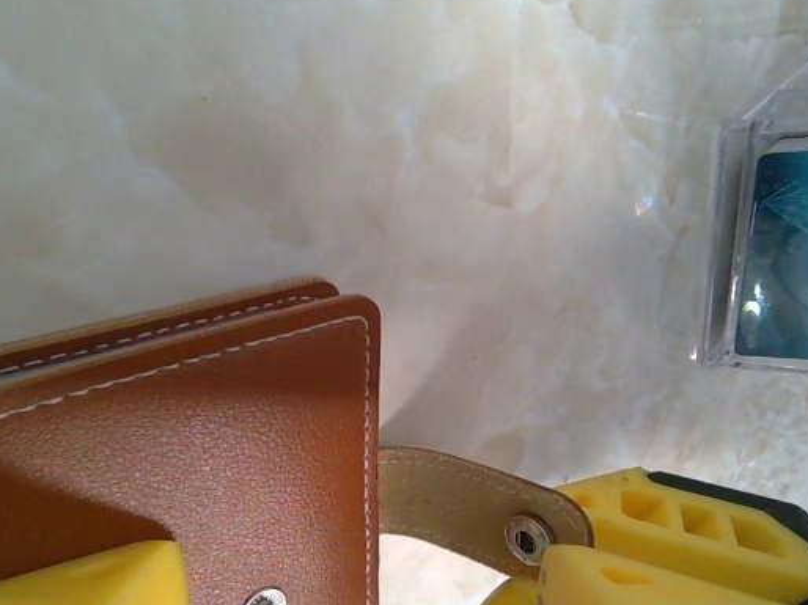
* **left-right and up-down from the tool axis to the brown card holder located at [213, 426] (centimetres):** 2 to the left, 2 up
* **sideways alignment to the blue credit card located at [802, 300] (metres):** 0.16 to the right
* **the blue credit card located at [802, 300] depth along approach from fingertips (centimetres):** 14
